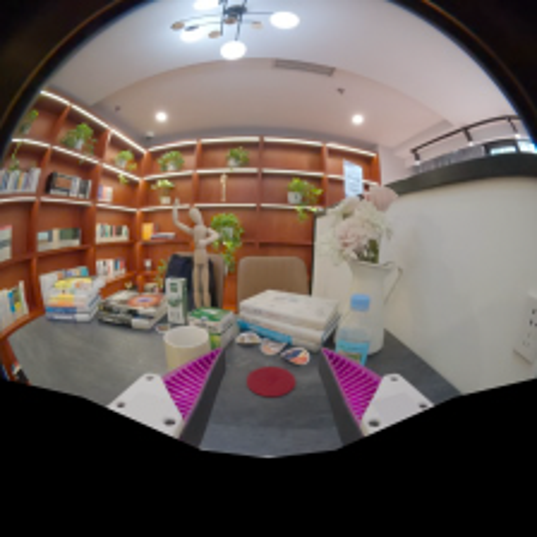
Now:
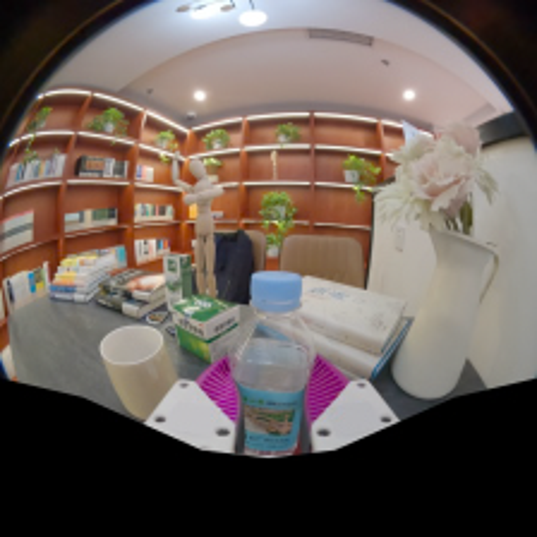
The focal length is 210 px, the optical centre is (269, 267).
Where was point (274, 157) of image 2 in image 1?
[224, 180]
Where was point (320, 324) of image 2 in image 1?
[286, 317]
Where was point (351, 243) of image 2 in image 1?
[296, 261]
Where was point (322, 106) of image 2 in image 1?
[272, 131]
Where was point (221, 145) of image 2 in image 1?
[175, 166]
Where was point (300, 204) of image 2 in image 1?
[247, 225]
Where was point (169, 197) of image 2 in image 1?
[124, 218]
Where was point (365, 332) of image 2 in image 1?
[313, 317]
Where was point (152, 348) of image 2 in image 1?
[192, 341]
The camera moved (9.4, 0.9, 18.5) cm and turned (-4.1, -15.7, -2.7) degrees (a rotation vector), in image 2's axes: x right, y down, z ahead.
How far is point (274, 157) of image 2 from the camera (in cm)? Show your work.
Match in image 1: (224, 180)
Lens distortion: too large to triangulate
Depth by eye ≈ 211.3 cm
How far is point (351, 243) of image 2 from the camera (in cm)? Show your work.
Match in image 1: (296, 261)
Lens distortion: small
With the camera's turn undone = (296, 261) rotated by (4.1, 15.7, 2.7) degrees = (359, 248)
Shift in x = 359 - 351 = 8 px, too small to triangulate
Depth by eye ≈ 93.7 cm
